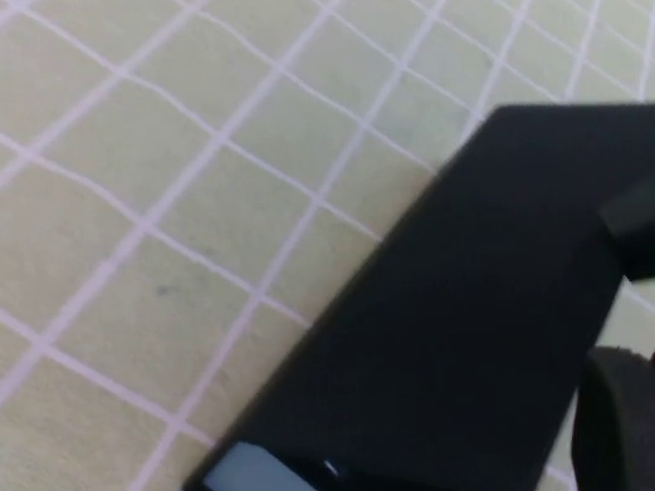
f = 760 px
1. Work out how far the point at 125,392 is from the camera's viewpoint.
193 millimetres.
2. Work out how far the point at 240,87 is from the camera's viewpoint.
271 millimetres.
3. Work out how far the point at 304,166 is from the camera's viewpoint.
263 millimetres.
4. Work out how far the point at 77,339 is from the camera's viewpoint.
196 millimetres.
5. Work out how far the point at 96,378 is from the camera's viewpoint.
192 millimetres.
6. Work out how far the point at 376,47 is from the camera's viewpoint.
319 millimetres.
